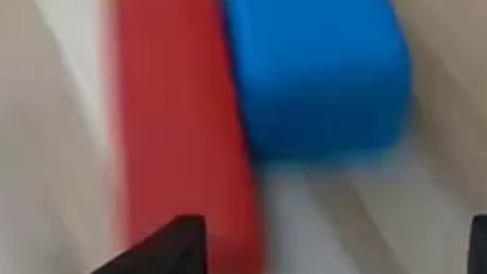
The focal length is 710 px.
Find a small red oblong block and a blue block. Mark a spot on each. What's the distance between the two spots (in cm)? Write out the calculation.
Small red oblong block: pixel (188, 120), depth ~ 13.7 cm
Blue block: pixel (309, 11), depth ~ 13.6 cm
Difference across the image ~ 3.2 cm
Depth difference = 13.7 - 13.6 = 0.1 cm
Straight-line distance = sqrt(difference across the image**2 + depth difference**2) = sqrt(3.2**2 + 0.1**2) = 3.2 cm
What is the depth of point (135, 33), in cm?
15.0
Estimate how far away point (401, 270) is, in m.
0.137
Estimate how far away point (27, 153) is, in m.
0.149
